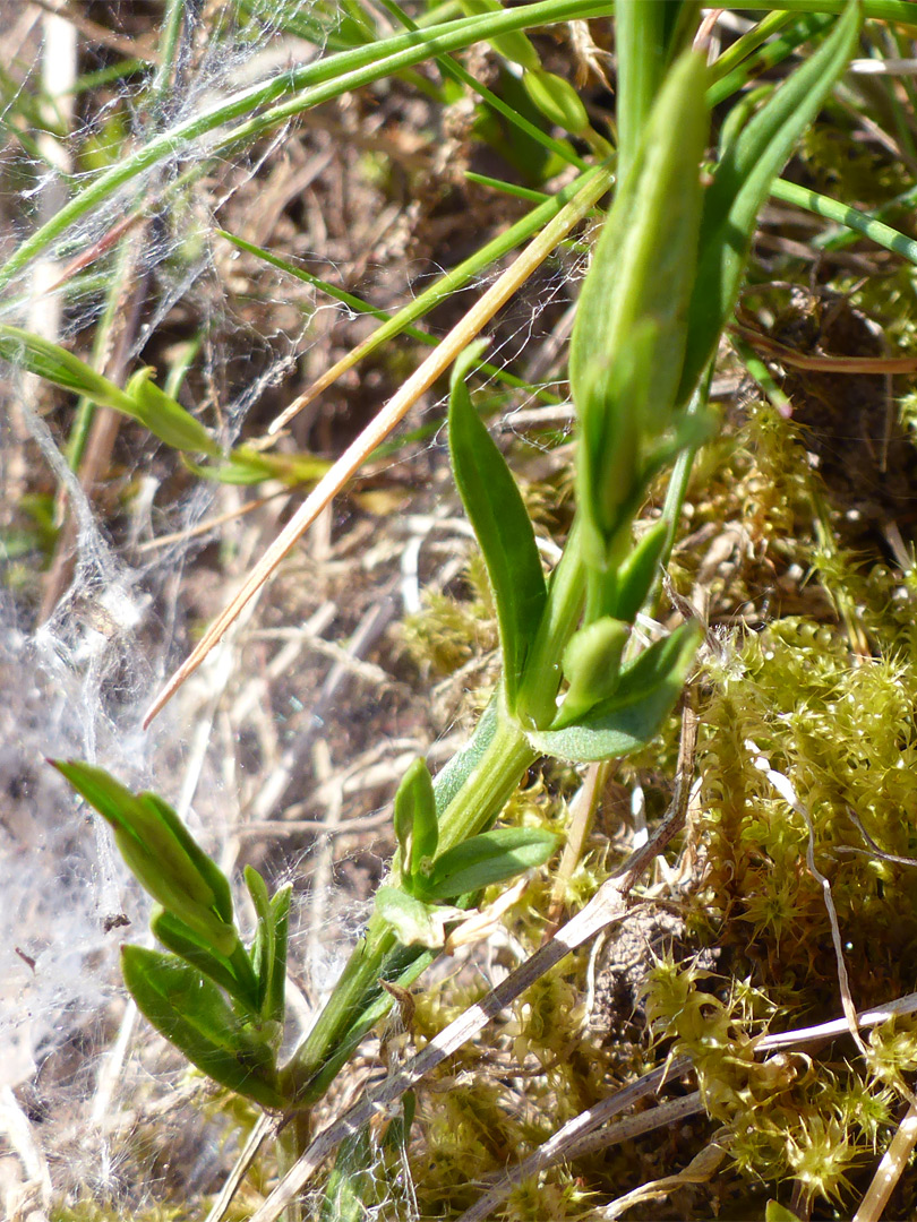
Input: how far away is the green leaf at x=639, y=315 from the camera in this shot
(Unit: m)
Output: The depth is 0.069 meters.
